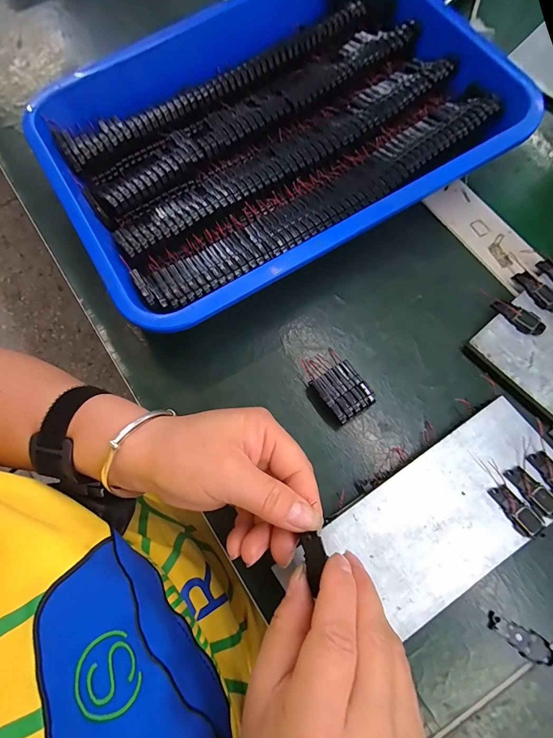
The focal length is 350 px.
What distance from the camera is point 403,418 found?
0.869 ft

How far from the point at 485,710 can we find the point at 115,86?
551mm

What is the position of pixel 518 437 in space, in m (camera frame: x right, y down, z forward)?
(0.162, 0.049, 0.243)

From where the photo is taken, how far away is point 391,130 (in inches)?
12.91

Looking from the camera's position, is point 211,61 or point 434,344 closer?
point 434,344

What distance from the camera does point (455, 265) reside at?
0.309 m

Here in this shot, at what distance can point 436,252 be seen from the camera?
12.33 inches

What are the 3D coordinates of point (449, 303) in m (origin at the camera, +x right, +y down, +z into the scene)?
(0.136, -0.048, 0.296)

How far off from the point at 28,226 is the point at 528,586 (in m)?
1.711

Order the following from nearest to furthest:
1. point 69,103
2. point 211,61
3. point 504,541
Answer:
point 504,541, point 69,103, point 211,61

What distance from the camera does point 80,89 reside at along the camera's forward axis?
0.325 meters

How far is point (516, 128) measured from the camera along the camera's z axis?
0.295 m

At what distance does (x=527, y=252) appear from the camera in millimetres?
304

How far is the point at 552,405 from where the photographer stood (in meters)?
0.260

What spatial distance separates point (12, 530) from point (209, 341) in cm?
18.0

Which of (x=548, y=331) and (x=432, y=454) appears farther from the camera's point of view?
(x=548, y=331)

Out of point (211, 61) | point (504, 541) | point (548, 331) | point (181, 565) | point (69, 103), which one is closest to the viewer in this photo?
point (504, 541)

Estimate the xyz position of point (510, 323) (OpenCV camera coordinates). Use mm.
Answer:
(175, -30, 282)

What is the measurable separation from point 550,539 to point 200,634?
0.804 ft

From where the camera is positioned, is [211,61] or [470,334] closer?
[470,334]

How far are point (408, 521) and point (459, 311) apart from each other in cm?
16.9

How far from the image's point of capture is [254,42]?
1.238 feet

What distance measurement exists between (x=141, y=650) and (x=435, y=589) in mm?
179
